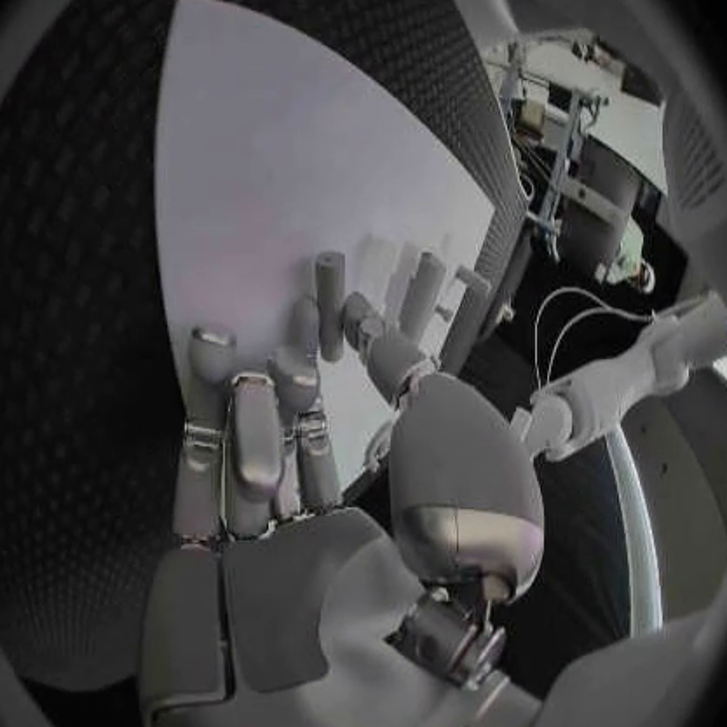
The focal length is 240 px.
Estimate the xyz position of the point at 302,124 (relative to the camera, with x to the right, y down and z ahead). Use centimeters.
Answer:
(-2.3, -7.9, 7.5)

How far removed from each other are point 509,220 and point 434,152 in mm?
410

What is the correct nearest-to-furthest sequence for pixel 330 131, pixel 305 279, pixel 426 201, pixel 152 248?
1. pixel 152 248
2. pixel 330 131
3. pixel 305 279
4. pixel 426 201

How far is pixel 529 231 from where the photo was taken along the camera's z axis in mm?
1067

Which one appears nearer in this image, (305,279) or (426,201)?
(305,279)

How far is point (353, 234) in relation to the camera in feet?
0.413

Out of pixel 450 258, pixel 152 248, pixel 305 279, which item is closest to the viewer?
pixel 152 248

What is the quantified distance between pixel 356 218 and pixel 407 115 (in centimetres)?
6.3

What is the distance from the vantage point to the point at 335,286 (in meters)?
0.115

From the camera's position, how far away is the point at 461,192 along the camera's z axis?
0.198 m

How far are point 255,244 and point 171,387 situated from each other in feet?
0.216

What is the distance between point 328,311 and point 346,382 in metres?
0.082

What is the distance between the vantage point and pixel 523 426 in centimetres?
33.2

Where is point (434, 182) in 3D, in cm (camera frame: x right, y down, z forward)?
(5.7, -11.3, 16.0)

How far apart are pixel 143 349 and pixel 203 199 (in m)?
0.054

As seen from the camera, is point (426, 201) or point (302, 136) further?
point (426, 201)

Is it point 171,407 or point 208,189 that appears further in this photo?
point 171,407

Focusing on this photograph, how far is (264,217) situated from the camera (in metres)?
0.084

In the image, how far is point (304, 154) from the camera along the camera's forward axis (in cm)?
8.3

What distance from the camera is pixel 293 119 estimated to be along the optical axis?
72 mm

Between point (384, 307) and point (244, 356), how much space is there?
0.336ft

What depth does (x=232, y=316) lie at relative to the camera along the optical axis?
0.093 meters

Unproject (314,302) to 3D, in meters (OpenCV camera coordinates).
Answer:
(-0.026, -0.026, 0.122)
